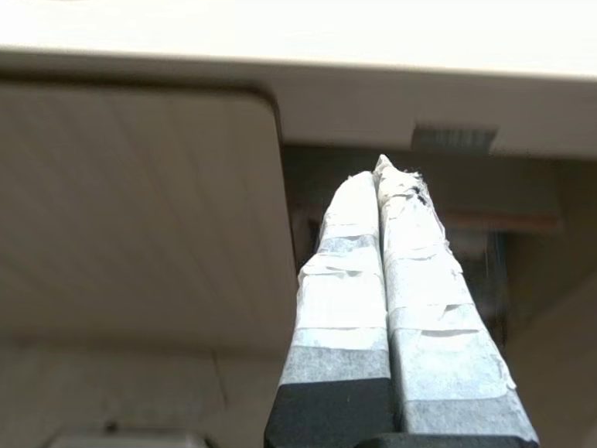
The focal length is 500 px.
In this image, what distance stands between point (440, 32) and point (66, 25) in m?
0.256

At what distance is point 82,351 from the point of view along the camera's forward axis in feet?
3.855

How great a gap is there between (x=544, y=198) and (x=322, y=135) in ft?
1.633

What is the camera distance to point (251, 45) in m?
0.335

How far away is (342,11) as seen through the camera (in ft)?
1.140

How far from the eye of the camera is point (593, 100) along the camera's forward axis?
0.332 m

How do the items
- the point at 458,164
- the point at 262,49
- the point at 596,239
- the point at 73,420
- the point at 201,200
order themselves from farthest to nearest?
the point at 73,420, the point at 458,164, the point at 596,239, the point at 201,200, the point at 262,49

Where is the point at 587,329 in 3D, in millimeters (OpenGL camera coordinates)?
(396, -144, -653)

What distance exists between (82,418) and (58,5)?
3.231ft

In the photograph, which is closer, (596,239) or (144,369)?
(596,239)

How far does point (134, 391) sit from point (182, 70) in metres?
0.953

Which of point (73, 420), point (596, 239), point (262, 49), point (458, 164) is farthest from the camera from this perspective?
point (73, 420)

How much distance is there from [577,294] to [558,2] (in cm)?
47.2

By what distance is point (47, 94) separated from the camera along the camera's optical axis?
379mm

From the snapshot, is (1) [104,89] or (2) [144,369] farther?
(2) [144,369]

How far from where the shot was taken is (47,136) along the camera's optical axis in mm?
429

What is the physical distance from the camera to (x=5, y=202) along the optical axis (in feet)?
1.783

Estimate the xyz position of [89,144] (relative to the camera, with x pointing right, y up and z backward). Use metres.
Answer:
(-0.175, 0.067, -0.433)

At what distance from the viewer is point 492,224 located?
0.741 m

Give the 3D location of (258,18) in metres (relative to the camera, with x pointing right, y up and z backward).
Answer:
(-0.027, 0.143, -0.347)

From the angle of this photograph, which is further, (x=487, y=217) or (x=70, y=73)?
(x=487, y=217)

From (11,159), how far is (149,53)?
215 millimetres

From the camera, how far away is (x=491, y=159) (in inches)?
31.15
